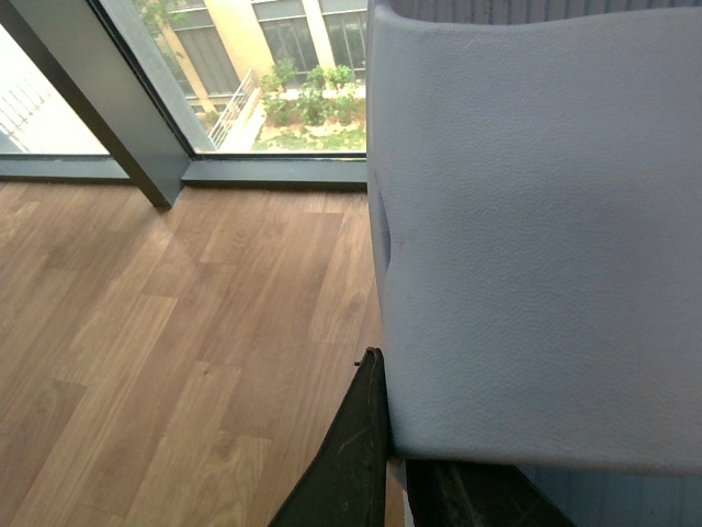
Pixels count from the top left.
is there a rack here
no
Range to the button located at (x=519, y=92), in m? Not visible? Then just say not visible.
not visible
